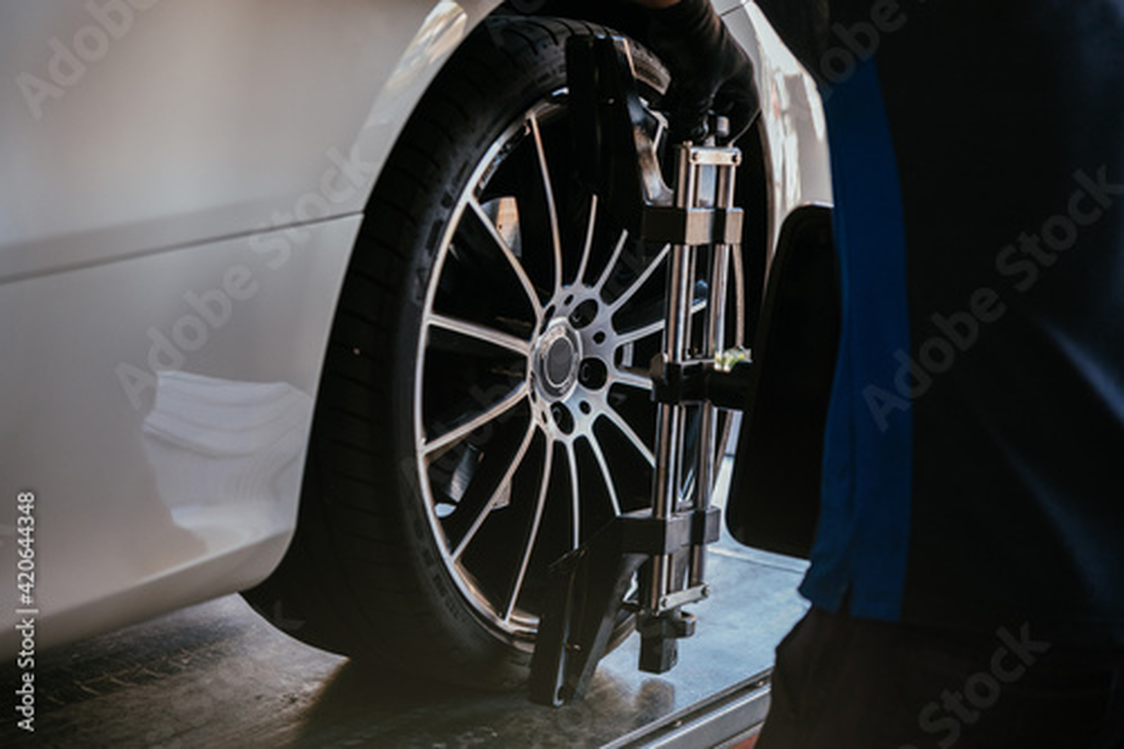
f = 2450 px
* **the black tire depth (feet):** 7.8
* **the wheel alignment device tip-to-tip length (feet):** 1.9
